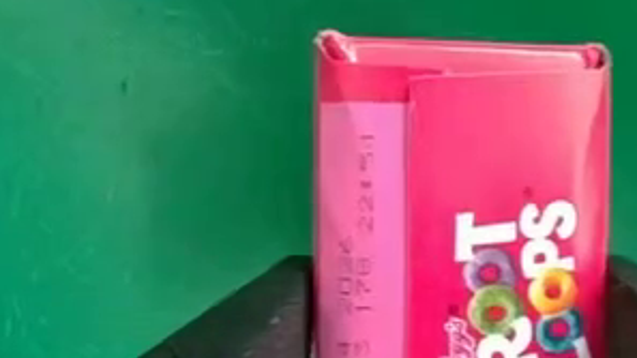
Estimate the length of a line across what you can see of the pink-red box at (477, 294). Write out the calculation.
Real size ≈ 4.0 cm
Opposite edges: (319, 291), (602, 297)
Apparent size = sqrt((602 - 319)^2 + (297 - 291)^2) = 283 px
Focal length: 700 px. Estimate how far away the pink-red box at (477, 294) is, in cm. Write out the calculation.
Distance from the camera = focal length * real size / apparent size = 700 * 4.0 / 283 = 9.9 cm
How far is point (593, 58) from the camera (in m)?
0.101
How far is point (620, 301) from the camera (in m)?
0.097
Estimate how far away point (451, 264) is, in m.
0.096
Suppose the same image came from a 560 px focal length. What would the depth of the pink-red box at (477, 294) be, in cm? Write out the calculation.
Distance from the camera = focal length * real size / apparent size = 560 * 4.0 / 283 = 7.9 cm
